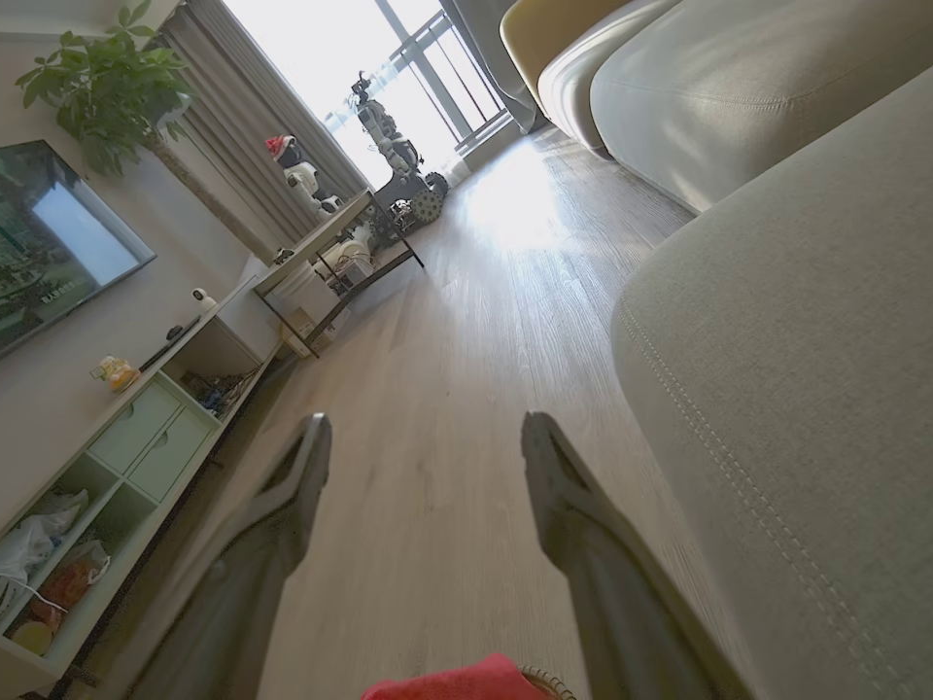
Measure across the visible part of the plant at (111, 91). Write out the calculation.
Real span ≈ 74.5 cm
Opposite edges: (58, 124), (175, 53)
Span in the image = √((175 - 58)² + (124 - 53)²) = 137 px
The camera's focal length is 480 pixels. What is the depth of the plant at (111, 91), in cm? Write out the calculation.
Distance from the camera = focal length × real span / span in the image = 480 × 74.5 / 137 = 261.0 cm
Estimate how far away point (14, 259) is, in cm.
194.6
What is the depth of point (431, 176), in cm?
334.8
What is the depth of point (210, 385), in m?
2.296
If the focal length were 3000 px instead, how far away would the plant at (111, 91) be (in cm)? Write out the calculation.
Distance from the camera = focal length × real span / span in the image = 3000 × 74.5 / 137 = 1631.4 cm
